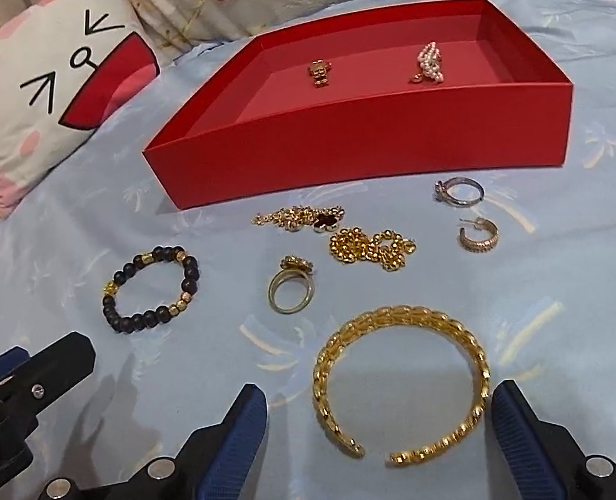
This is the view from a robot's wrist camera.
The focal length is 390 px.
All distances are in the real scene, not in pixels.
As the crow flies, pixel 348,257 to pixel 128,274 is 0.14 m.
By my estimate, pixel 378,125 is 0.18 m from the camera.
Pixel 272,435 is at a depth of 0.12 m.
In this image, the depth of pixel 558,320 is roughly 0.12 m.
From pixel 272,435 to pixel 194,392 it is 0.04 m.
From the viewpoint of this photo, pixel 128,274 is 0.22 m away.
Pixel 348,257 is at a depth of 0.17 m.
